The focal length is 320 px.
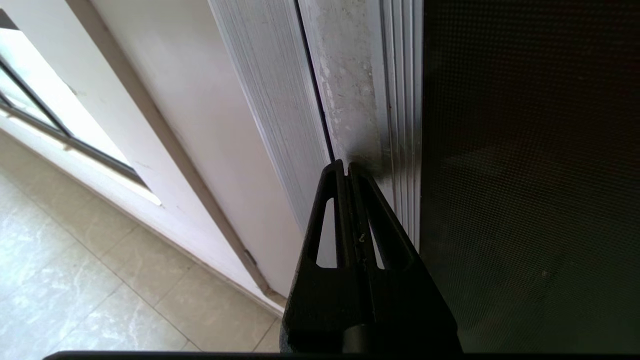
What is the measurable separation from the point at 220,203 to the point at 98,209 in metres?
1.749

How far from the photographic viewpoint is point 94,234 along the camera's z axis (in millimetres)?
1995

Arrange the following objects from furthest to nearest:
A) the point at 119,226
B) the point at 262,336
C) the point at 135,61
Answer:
the point at 119,226 → the point at 262,336 → the point at 135,61

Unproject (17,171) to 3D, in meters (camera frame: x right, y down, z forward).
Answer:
(-2.586, -0.066, 2.739)

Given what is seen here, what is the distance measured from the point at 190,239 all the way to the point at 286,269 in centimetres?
61.2

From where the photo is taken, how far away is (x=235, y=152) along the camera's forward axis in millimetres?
616

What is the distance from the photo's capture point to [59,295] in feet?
5.664

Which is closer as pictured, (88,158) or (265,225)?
(265,225)

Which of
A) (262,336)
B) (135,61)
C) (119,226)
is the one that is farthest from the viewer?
(119,226)

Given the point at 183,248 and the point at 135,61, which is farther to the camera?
the point at 183,248

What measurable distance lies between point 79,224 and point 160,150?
1.802 meters

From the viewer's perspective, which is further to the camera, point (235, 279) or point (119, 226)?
point (119, 226)

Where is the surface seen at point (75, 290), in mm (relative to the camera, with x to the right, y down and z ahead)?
(-1323, 601, 1727)

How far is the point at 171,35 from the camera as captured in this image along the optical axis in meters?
0.468

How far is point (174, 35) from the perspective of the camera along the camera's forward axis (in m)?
0.462

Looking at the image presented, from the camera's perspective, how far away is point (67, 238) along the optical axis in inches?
79.43

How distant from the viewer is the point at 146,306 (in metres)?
1.565

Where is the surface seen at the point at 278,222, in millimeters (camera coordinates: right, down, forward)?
(-97, 99, 743)

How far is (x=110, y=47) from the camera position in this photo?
2.017ft

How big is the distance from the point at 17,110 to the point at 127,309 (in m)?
1.757

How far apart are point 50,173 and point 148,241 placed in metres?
1.460

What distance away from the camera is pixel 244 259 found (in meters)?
1.131

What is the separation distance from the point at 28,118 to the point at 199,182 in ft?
6.883
